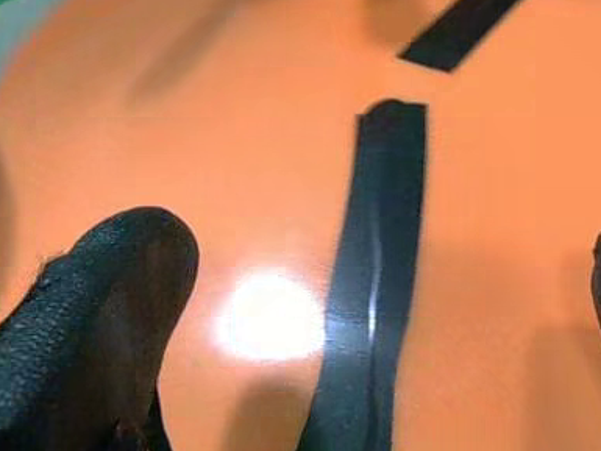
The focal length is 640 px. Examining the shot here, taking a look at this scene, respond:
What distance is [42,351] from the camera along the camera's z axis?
65 millimetres

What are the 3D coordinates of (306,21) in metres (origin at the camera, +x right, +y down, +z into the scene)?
(0.002, -0.066, 0.201)

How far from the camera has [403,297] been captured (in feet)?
0.420

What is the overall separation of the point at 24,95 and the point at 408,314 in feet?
0.483

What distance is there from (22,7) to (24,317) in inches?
12.37

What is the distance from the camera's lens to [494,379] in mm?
111

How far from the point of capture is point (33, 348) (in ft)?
0.213

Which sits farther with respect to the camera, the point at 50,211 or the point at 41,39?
the point at 41,39

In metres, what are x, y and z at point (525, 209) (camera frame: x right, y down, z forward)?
(0.047, -0.003, 0.130)

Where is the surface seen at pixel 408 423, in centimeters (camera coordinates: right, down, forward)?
(1.9, 3.5, 11.2)

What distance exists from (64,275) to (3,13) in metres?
0.316

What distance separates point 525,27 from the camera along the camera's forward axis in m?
0.167

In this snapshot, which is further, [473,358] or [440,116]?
[440,116]

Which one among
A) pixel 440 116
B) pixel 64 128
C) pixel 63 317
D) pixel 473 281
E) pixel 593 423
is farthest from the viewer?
pixel 64 128

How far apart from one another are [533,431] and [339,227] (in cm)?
6.1

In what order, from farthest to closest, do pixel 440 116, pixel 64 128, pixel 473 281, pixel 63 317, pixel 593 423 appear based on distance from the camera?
pixel 64 128 → pixel 440 116 → pixel 473 281 → pixel 593 423 → pixel 63 317

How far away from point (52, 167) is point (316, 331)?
0.098 metres

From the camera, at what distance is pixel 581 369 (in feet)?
0.346

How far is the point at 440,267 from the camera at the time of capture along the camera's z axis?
129 mm

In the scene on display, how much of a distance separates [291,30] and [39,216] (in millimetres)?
93

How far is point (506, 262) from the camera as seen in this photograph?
12.4 cm

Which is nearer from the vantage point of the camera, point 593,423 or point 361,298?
point 593,423

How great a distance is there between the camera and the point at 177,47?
209 millimetres
